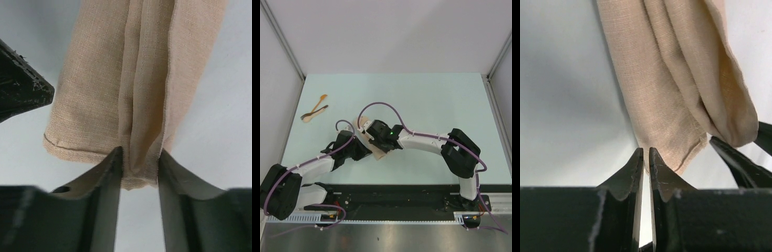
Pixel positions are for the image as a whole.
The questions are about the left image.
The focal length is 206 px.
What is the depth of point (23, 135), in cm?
17.1
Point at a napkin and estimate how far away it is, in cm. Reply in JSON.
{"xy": [138, 63], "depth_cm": 14.6}
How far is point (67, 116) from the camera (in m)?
0.153
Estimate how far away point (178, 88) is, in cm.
15.7
